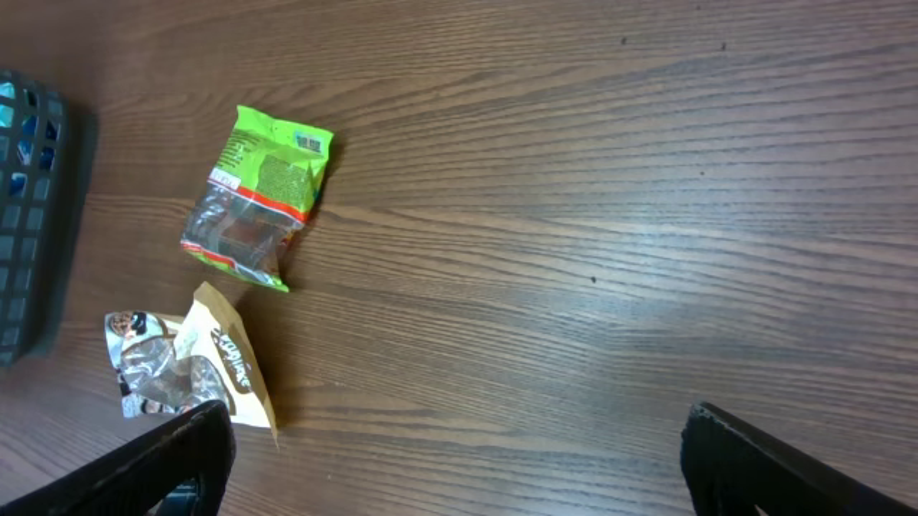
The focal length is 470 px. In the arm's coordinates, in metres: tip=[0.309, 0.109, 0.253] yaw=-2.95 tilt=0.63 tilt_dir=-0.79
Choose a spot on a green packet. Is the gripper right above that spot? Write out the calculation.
Green packet: pixel (256, 202)
Going straight down, the gripper lands at: (591, 331)
Error right in the picture ≈ -0.300 m
Error up in the picture ≈ 0.109 m
Picture right, in the arm's axes = (cos(yaw), sin(yaw)) = (cos(-2.95), sin(-2.95)) = (-0.982, -0.190)
Picture up, in the arm's axes = (-sin(yaw), cos(yaw)) = (0.190, -0.982)
Move = error right × picture right + error up × picture up = -0.300 × (-0.982, -0.190) + 0.109 × (0.190, -0.982) = (0.315, -0.050) m
New position = tip + move = (0.309, 0.109) + (0.315, -0.050) = (0.624, 0.059) m
Distance to move = √(0.315² + (-0.050)²) = 0.319 m
Lined up (within 0.02 m)? 0.319 ≥ 0.02, so no
